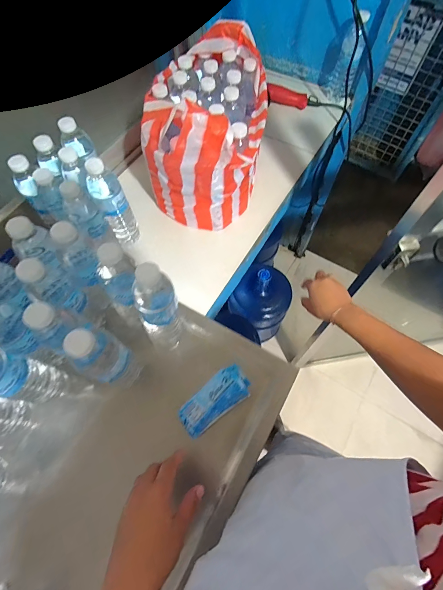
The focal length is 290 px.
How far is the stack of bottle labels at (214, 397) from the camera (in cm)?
49.3
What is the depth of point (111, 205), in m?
0.570
